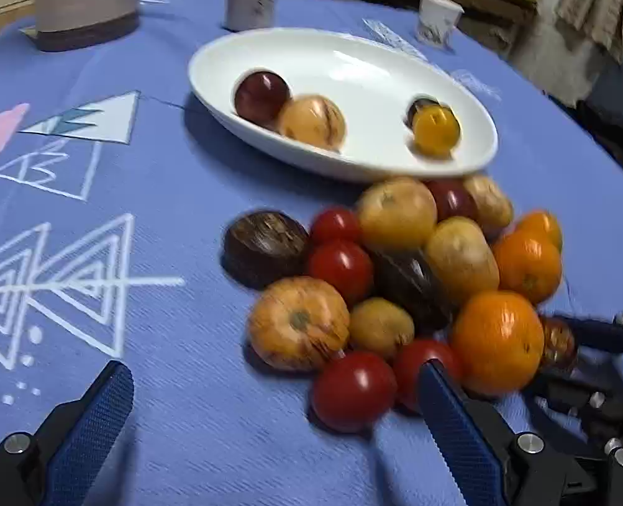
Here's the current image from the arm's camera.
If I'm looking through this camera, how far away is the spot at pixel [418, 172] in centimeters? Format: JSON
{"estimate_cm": 21.3}

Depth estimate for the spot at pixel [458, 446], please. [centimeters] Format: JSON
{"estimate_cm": 8.5}

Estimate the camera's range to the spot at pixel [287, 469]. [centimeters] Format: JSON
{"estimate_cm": 12.9}

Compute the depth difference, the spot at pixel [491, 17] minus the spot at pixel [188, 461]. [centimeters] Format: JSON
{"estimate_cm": 122.3}

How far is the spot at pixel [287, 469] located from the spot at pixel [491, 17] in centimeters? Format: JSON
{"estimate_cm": 186.8}

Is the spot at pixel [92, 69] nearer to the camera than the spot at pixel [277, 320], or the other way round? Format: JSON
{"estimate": "spot at pixel [277, 320]"}

